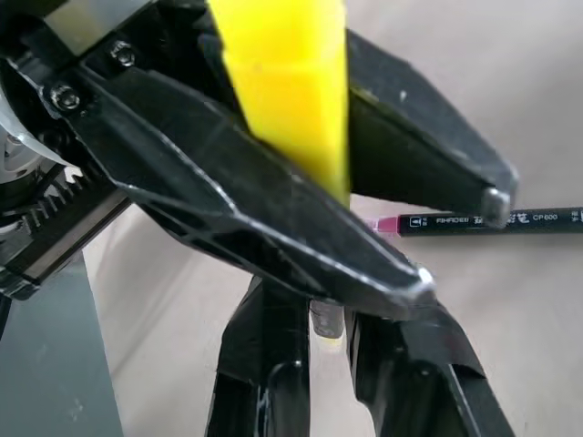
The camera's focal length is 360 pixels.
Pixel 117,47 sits 75 mm from the camera.
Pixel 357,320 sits 73 mm from the camera.
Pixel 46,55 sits 70 mm from the camera.
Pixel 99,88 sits 69 mm from the camera.
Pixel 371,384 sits 68 mm from the camera.
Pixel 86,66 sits 72 mm from the camera.
